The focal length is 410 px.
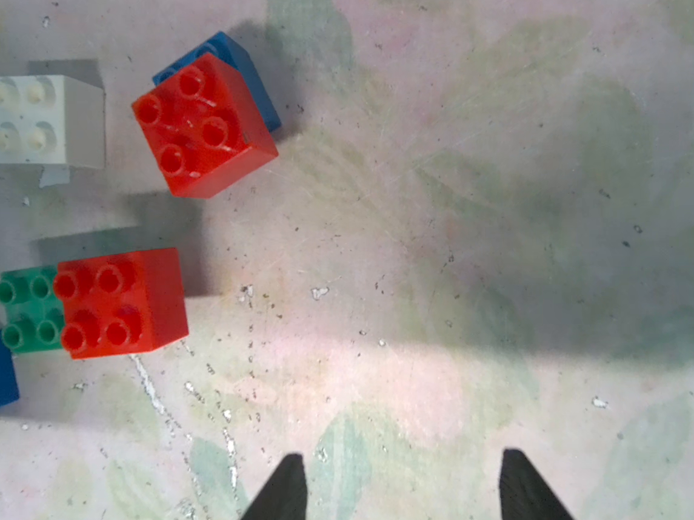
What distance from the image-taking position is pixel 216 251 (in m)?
0.180

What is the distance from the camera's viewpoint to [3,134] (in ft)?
0.566

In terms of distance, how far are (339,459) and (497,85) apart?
15.3 centimetres

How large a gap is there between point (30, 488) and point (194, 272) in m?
0.130

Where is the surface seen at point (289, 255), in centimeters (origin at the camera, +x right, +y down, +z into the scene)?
(-2.3, -0.2, 17.2)

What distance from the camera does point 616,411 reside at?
146 millimetres

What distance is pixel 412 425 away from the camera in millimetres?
166

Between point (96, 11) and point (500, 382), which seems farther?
point (96, 11)

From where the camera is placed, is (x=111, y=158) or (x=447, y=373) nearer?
(x=447, y=373)

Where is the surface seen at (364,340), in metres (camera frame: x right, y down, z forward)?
(0.008, 0.030, 0.168)

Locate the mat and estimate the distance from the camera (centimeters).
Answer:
(593, 160), 13.9 centimeters

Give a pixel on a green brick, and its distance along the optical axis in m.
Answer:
(30, 310), 0.180 m

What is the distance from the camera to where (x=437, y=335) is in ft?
0.525

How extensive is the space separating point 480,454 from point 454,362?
35mm

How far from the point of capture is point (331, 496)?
178 millimetres

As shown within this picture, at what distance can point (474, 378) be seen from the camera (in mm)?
158

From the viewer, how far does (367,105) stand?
0.158 metres

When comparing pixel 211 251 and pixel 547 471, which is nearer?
pixel 547 471

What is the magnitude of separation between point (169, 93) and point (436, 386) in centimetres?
13.7
